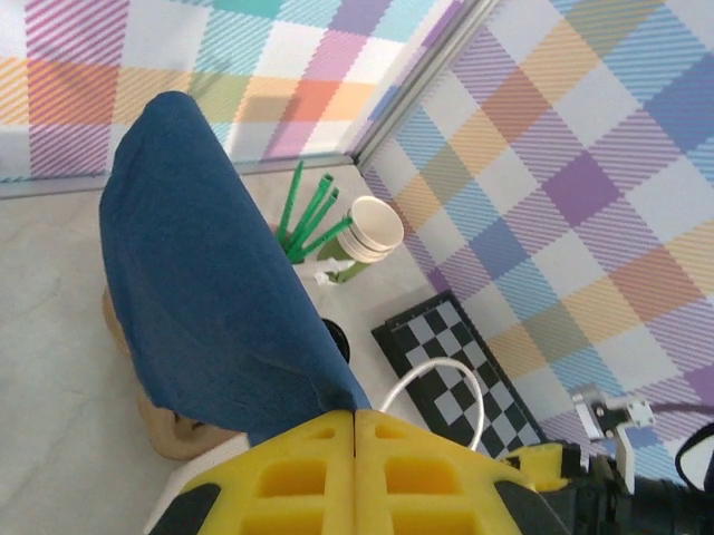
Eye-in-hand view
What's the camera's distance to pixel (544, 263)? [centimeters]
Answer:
About 74.8 cm from the camera.
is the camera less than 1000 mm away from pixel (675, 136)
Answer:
Yes
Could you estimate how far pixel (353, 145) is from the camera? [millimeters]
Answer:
About 932 mm.
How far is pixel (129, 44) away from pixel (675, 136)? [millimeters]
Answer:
Approximately 692 mm.
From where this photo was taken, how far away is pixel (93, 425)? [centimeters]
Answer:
About 44.9 cm from the camera.
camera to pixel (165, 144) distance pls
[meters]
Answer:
0.118 m.
